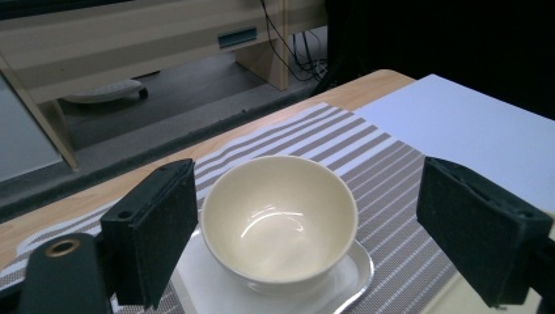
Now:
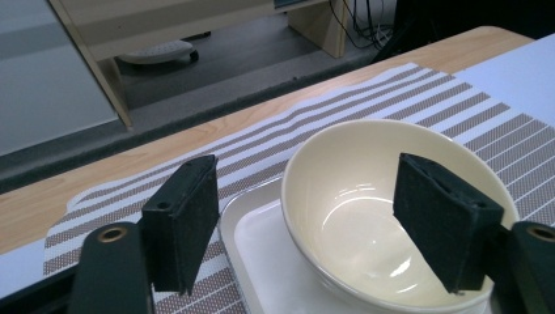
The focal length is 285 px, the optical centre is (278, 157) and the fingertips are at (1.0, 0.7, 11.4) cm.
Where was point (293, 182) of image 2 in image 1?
[211, 211]
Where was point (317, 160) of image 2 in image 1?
[231, 190]
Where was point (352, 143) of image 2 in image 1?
[260, 175]
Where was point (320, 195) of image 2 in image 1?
[236, 218]
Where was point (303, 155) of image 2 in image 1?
[218, 188]
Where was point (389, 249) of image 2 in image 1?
[292, 250]
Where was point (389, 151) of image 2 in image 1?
[289, 178]
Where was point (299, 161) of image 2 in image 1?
[215, 194]
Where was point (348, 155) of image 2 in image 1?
[257, 184]
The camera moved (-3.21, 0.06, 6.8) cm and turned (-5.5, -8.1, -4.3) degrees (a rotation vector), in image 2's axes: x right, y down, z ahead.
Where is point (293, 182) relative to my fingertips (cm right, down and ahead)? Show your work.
Match in image 1: (211, 211)
Lens distortion: small
Corrected for the turn = (211, 211) rotated by (5.5, 8.1, 4.3) degrees = (250, 179)
Shift in x = 250 - 293 = -43 px
Pixels from centre = 250 - 278 = -28 px
Depth = (focal length · move right - pixels from centre · move ahead) / shift = (285 · (-3.21) - (-28) · 6.8) / (-43) = (-914.85 - (-190.4)) / (-43) = -724.45 / (-43) = 16.8 cm
Right of the camera = (x - centre x) · depth / focal length = (293 - 278) · 16.8 / 285 = 0.9 cm
Down from the camera = (y - centre y) · depth / focal length = (182 - 157) · 16.8 / 285 = 1.5 cm
Offset = (right, down, depth) - fingertips = (0.9, 1.5, 16.8) - (1.0, 0.7, 11.4) = (-0.1, 0.8, 5.4) cm
Would closing now pinch that exact spot? no
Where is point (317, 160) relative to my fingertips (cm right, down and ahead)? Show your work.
Match in image 1: (231, 190)
Lens distortion: small
Corrected for the turn = (231, 190) rotated by (5.5, 8.1, 4.3) degrees = (271, 160)
Shift in x = 271 - 317 = -46 px
Pixels from centre = 271 - 278 = -7 px
Depth = (focal length · move right - pixels from centre · move ahead) / shift = (285 · (-3.21) - (-7) · 6.8) / (-46) = (-914.85 - (-47.6)) / (-46) = -867.25 / (-46) = 18.9 cm
Right of the camera = (x - centre x) · depth / focal length = (317 - 278) · 18.9 / 285 = 2.6 cm
Down from the camera = (y - centre y) · depth / focal length = (160 - 157) · 18.9 / 285 = 0.2 cm
Offset = (right, down, depth) - fingertips = (2.6, 0.2, 18.9) - (1.0, 0.7, 11.4) = (1.6, -0.5, 7.5) cm
Would closing now pinch that exact spot? no
